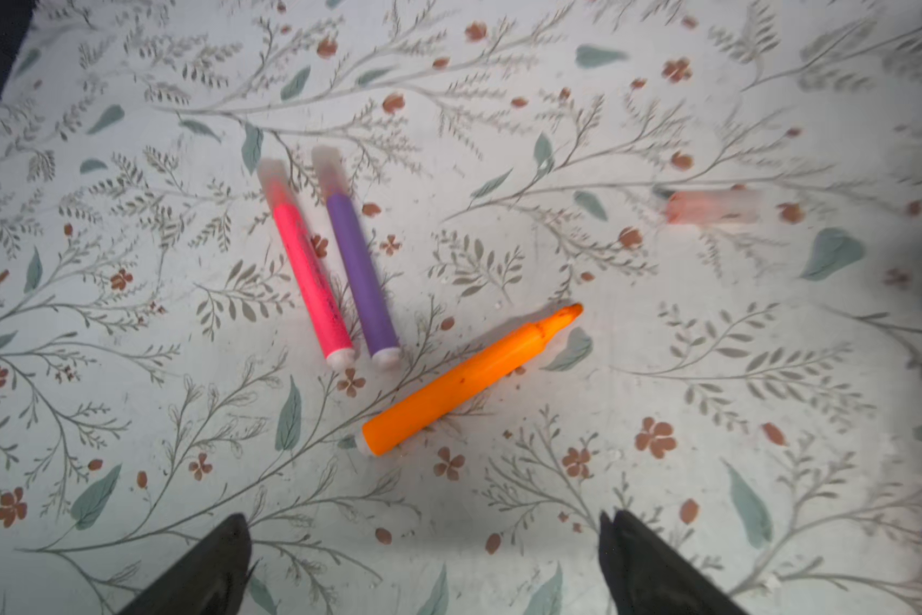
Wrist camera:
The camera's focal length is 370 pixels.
Operator: If the orange pen @ <469, 379> tows the pink pen @ <308, 269> behind it, which way is the pair heading in the image, right or left?
Robot: right
Operator: Say the pink pen @ <308, 269> is blown leftward. Does it drift toward the edge or the middle of the image?
Robot: the edge
